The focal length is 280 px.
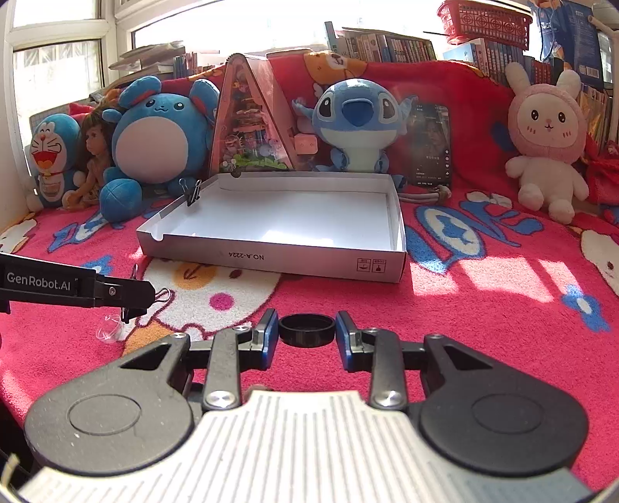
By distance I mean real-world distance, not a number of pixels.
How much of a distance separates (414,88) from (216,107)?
0.36m

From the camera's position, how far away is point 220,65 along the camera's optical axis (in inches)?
19.41

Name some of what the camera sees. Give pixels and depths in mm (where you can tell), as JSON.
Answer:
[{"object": "box", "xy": [271, 257], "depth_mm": 272}, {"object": "phone", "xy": [431, 143], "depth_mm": 464}, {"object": "pink rabbit toy", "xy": [546, 143]}, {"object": "triangular display case", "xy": [252, 120], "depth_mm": 450}, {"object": "small clear plastic dish", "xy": [109, 329]}, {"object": "black round cap", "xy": [306, 329], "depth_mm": 134}]

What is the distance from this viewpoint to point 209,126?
0.48 meters

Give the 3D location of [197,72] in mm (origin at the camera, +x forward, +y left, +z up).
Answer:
(507, 233, 373)

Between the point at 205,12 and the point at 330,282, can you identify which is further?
the point at 205,12

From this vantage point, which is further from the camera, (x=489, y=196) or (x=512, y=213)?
(x=489, y=196)

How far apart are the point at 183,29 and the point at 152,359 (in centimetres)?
96.9

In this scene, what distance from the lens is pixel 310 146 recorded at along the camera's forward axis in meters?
0.47

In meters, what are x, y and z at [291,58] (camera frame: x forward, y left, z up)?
(0.477, 0.028, 0.366)

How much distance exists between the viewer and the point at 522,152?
39.7 centimetres

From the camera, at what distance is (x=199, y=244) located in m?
0.28

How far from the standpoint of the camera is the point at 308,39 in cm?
62.6

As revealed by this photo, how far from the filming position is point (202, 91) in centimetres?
44.0

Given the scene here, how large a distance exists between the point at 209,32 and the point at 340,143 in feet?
2.03

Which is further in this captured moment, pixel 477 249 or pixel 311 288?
pixel 477 249

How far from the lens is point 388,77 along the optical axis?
46.4 centimetres

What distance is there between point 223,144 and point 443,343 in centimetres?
48.4
